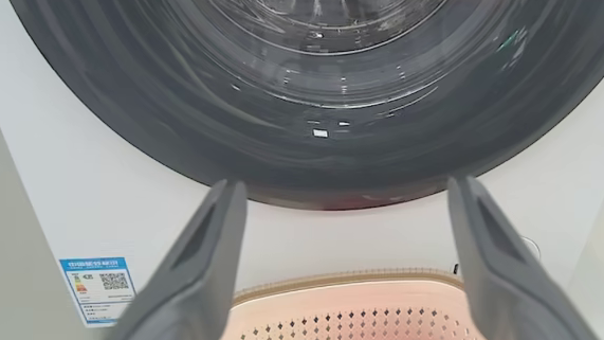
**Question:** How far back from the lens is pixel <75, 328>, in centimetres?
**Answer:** 63.0 cm

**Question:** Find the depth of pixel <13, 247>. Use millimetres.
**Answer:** 728 mm

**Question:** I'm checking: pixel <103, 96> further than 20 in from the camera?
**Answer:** no

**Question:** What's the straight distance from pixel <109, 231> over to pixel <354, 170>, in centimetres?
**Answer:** 25.2 cm

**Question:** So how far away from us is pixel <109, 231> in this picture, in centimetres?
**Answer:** 51.7 cm

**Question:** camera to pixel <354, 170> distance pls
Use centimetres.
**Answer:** 41.7 cm

